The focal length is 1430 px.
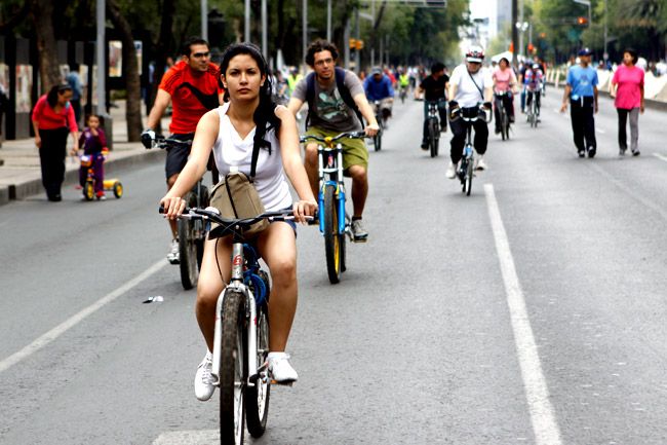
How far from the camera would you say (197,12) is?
6241cm

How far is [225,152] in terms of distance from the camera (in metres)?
6.10

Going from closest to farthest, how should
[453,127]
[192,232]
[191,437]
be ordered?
[191,437] → [192,232] → [453,127]

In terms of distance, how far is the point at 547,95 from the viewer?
249ft

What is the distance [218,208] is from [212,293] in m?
0.38

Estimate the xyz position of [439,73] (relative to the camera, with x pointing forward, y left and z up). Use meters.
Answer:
(26.42, -1.97, 2.75)

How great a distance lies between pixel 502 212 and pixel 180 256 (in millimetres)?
6221

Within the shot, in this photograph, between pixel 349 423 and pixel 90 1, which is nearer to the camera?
pixel 349 423

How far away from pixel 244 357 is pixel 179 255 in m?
4.97

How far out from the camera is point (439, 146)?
30.2 metres

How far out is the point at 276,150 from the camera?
6.18m

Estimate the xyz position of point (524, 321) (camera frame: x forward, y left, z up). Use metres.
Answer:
(8.97, -1.20, -0.62)

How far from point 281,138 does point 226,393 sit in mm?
1343

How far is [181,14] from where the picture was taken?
6444 cm

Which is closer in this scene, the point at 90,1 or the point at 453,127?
the point at 453,127

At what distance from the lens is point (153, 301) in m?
10.1

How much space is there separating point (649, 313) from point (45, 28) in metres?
20.6

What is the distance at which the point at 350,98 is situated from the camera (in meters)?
11.1

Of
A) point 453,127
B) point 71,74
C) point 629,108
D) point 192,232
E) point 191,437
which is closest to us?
point 191,437

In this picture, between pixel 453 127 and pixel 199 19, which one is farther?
pixel 199 19

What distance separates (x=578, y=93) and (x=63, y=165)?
8.78m

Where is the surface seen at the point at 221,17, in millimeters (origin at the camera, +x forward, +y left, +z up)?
(44406, 3495, 6352)

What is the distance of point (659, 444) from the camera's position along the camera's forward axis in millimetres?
5949
